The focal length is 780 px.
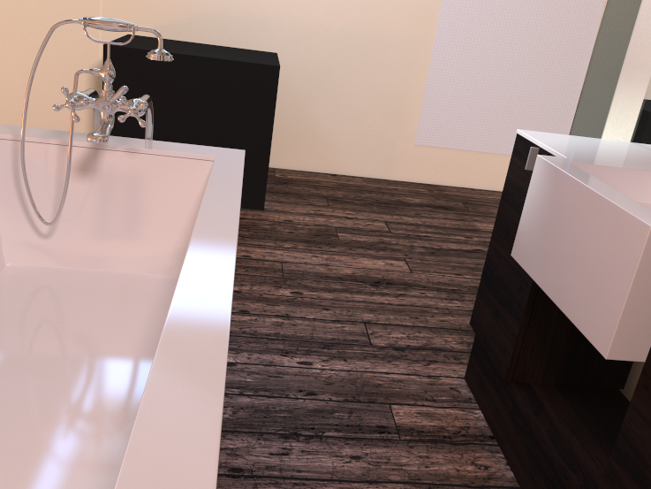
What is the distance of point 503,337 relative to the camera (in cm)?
224

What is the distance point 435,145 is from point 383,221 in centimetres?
122

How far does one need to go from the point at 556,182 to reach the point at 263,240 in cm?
219

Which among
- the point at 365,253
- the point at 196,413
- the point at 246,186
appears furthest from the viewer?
the point at 246,186

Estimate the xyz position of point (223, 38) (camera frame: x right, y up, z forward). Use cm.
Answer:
(-65, 130, 509)

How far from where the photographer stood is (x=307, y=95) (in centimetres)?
525

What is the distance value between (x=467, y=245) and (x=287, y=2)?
2.02m

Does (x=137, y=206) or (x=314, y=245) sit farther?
(x=314, y=245)

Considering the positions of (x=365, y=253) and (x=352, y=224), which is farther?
(x=352, y=224)

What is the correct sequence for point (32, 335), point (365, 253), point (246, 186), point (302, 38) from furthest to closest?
point (302, 38) → point (246, 186) → point (365, 253) → point (32, 335)

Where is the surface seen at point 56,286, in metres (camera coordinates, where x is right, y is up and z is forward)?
(-0.76, -0.12, 2.23)

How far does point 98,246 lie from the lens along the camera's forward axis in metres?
2.39

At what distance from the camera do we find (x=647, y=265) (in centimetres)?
138

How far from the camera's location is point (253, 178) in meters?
4.27

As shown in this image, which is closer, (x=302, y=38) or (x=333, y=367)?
(x=333, y=367)

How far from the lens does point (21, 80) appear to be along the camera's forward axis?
16.7ft

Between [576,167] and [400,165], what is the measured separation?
3.65 meters

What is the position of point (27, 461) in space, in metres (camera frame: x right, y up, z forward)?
(-0.55, -0.40, 1.44)

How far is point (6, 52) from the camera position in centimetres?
502

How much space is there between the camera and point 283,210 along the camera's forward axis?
438cm

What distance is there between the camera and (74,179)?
2.36 metres

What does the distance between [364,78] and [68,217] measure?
3204 mm

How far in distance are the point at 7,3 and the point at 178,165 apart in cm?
319
